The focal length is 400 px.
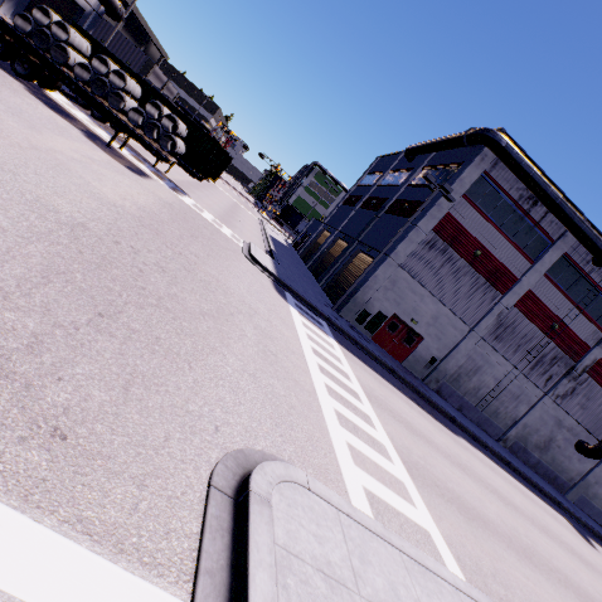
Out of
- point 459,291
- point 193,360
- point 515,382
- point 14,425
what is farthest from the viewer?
point 515,382

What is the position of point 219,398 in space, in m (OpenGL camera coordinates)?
(-1.34, -1.59, -6.58)

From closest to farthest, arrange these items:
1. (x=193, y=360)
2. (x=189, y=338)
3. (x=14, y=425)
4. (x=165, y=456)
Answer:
(x=14, y=425), (x=165, y=456), (x=193, y=360), (x=189, y=338)

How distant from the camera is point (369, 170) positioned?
1878 inches

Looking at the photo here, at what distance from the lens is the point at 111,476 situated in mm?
3820

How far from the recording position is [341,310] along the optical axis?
2656cm

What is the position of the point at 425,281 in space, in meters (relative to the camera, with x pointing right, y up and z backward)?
(8.10, 1.31, -26.93)

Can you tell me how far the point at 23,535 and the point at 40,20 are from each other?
2205cm

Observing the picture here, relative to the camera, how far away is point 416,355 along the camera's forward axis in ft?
93.1

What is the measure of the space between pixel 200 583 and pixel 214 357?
4.53 m

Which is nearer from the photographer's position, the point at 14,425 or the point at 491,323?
the point at 14,425

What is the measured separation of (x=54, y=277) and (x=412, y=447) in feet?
36.6

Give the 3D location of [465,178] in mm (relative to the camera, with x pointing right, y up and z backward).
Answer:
(10053, 7575, -25127)

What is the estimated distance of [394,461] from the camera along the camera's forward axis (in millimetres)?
10468

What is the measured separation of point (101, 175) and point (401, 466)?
12.8 metres

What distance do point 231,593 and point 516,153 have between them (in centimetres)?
2660

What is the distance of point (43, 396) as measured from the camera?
3.99 metres

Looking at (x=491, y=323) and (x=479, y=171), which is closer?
(x=479, y=171)

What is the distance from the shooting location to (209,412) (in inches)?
237

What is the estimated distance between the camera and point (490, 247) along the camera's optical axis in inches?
1056

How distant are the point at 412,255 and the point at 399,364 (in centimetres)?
733

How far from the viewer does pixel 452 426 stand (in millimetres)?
23129

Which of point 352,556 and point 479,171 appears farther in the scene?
point 479,171
